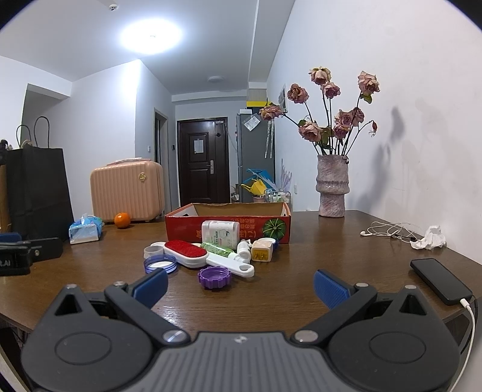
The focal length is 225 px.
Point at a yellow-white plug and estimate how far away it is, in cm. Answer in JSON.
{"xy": [261, 252], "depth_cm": 44.8}
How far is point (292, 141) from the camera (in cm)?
228.3
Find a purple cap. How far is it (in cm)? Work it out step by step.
Position in the image: (214, 277)
Endpoints: (198, 277), (231, 277)
Apparent span = 231 − 198 = 33 px
Real span ≈ 5.4 cm
Depth = focal length × real span / apparent span = 225 × 5.4 / 33 = 36.8 cm
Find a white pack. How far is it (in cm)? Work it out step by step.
Position in the image: (220, 234)
Endpoints: (202, 234), (239, 236)
Apparent span = √((239 − 202)² + (236 − 234)²) = 37 px
Real span ≈ 8.8 cm
Depth = focal length × real span / apparent span = 225 × 8.8 / 37 = 53.5 cm
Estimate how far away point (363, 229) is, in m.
0.650
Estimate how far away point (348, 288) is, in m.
0.097
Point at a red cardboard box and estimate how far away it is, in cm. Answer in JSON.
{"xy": [184, 226], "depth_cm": 56.9}
